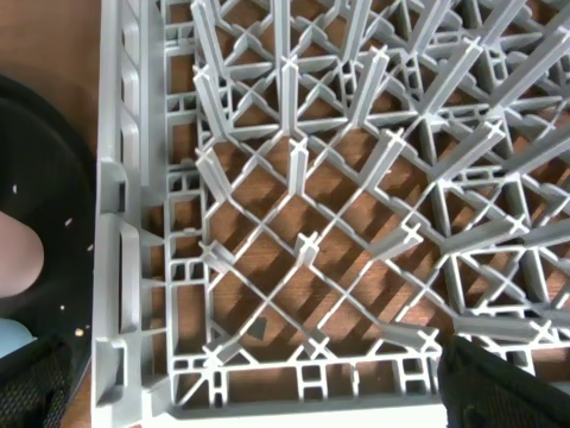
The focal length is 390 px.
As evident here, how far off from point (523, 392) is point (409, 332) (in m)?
0.157

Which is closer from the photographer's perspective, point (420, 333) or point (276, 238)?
point (420, 333)

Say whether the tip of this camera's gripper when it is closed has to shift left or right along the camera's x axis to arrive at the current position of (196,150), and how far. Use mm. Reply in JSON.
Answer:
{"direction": "left", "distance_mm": 41}

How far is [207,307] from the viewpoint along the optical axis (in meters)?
0.274

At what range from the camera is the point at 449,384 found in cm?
9.4

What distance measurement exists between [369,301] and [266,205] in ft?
0.344

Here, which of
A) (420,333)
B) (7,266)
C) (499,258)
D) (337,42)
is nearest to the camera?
(420,333)

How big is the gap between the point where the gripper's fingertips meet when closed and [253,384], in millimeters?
197

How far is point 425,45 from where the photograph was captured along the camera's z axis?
1.025ft

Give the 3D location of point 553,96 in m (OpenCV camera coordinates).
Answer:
(0.209, -0.091, 0.317)

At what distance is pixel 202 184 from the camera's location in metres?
0.292

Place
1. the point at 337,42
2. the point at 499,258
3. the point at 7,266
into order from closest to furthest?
1. the point at 7,266
2. the point at 499,258
3. the point at 337,42

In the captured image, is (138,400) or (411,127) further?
(411,127)

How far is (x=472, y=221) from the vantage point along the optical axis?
0.290 metres

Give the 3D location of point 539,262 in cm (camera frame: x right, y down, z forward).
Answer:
(17.9, 3.4, 28.7)

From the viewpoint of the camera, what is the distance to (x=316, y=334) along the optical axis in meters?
0.266

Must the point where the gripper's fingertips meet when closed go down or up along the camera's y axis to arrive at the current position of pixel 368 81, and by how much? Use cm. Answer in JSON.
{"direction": "up", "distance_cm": 12.0}

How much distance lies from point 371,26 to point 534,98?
0.467 ft

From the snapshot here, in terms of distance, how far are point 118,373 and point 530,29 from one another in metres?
0.399

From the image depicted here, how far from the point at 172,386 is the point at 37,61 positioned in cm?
31.3

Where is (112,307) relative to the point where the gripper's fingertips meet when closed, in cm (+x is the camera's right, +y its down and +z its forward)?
(-8.1, 1.4, 9.8)

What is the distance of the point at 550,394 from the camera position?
6.9 cm

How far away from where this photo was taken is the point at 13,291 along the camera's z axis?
26.7 centimetres

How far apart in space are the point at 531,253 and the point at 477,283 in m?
0.040

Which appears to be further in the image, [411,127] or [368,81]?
[411,127]

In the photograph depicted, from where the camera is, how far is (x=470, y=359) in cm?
8.5

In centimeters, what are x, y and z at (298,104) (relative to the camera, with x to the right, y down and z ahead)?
(1.0, -9.0, 31.7)
